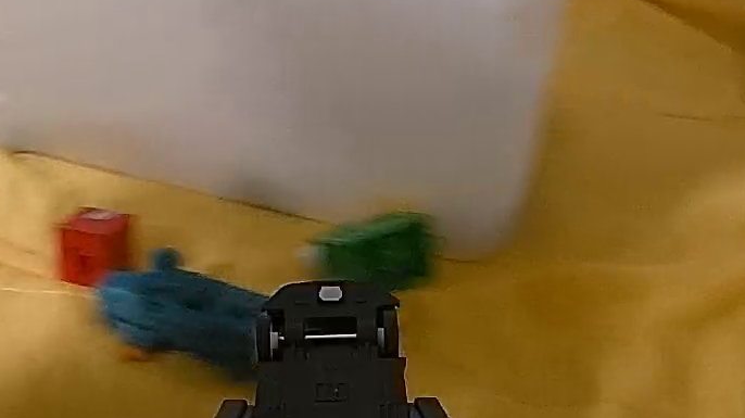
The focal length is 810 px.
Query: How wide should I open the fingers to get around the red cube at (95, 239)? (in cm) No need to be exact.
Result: 2 cm, roughly.
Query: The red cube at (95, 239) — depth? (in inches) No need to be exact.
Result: The depth is 10 in.
